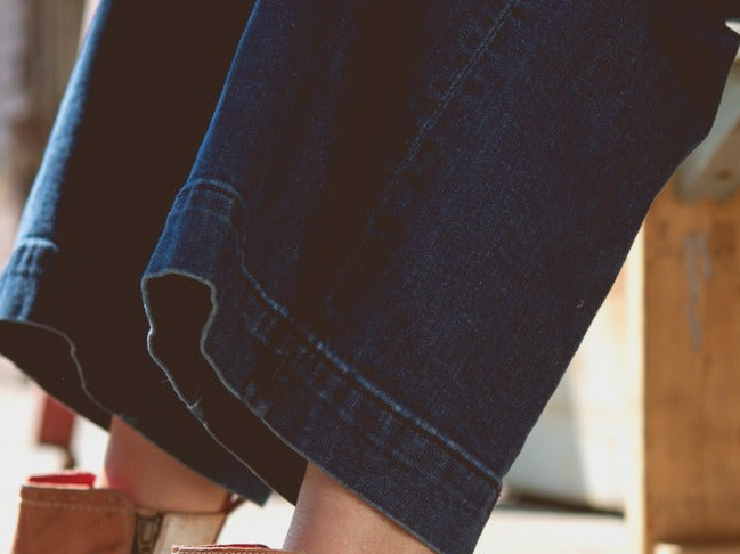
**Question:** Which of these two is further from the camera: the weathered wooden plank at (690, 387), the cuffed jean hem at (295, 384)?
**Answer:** the weathered wooden plank

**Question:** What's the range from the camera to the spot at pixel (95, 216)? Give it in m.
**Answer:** 1.55 metres

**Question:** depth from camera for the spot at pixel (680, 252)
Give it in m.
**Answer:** 2.03 metres

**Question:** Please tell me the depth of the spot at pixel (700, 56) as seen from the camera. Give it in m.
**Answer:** 1.33 metres

